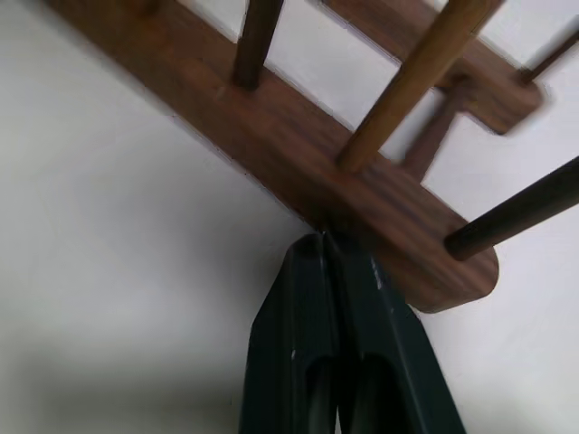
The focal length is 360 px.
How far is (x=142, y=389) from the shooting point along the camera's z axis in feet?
0.264

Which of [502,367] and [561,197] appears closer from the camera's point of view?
[561,197]

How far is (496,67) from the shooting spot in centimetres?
15.6

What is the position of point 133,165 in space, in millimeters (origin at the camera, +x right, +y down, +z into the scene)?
(-44, -15, 103)

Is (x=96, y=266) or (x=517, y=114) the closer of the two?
(x=96, y=266)

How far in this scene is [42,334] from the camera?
3.14 inches

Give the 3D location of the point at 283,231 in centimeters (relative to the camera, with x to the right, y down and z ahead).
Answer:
(0.0, 0.4, 10.5)

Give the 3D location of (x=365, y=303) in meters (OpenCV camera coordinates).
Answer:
(0.014, 0.016, 0.064)

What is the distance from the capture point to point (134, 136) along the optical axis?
0.351 feet

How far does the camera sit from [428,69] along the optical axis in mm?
69

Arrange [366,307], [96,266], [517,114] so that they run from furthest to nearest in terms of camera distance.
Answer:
[517,114] → [96,266] → [366,307]

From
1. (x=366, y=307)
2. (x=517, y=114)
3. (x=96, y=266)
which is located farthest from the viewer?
(x=517, y=114)

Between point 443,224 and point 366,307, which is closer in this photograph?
point 366,307

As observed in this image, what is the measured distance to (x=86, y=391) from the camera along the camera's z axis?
0.077 m

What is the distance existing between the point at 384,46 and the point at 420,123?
0.148 ft

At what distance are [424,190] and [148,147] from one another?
0.271 ft

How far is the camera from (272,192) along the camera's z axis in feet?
0.360

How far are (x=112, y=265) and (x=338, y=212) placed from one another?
61mm

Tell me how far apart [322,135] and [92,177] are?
6.5 cm

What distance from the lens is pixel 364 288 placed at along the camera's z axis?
0.217ft

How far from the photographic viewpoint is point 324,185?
97mm

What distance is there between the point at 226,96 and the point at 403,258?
0.067 metres

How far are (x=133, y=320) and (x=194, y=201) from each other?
0.118 ft
